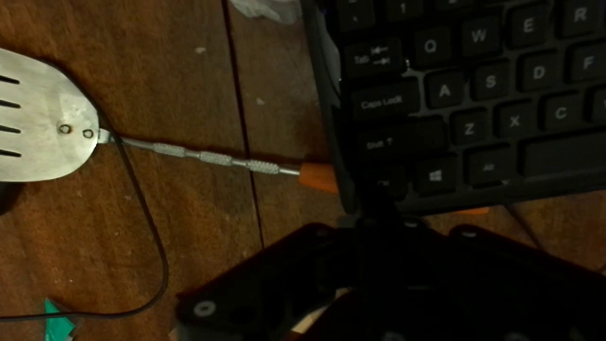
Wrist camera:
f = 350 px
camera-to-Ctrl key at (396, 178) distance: 16.5 centimetres
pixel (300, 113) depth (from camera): 18.7 centimetres
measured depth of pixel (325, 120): 16.2 centimetres
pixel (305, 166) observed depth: 18.7 centimetres
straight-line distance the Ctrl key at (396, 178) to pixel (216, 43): 11.4 centimetres
